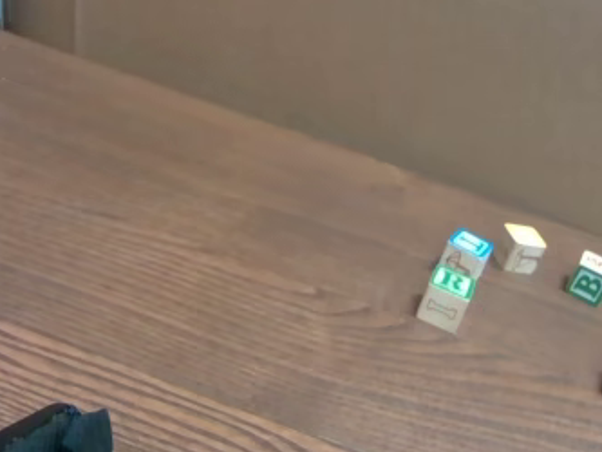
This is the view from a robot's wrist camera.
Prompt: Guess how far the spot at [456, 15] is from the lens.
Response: ~21.9 inches

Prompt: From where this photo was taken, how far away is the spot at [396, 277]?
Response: ~17.4 inches

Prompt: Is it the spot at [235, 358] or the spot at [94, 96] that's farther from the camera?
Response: the spot at [94, 96]

